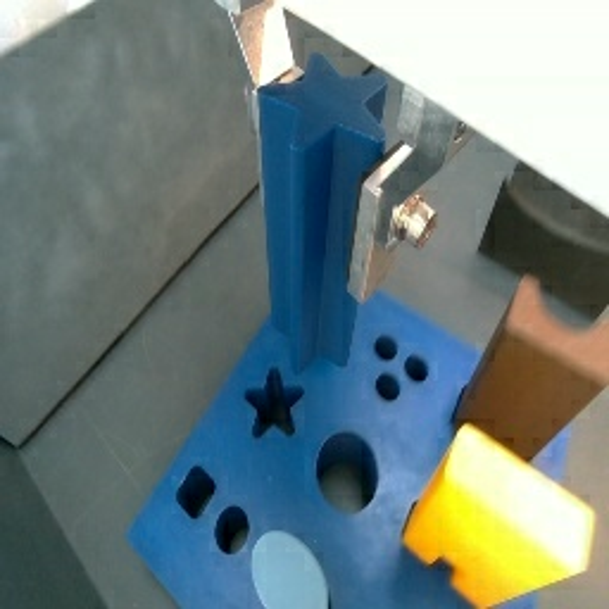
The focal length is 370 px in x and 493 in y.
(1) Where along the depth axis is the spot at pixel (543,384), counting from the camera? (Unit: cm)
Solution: I'd estimate 19.3 cm.
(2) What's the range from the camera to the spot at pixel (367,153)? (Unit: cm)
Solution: The spot at pixel (367,153) sits about 11.7 cm away.
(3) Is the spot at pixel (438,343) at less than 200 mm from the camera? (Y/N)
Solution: N
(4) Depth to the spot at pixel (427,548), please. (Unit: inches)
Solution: Approximately 8.5 in.
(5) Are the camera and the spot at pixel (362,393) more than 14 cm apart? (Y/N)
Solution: Y
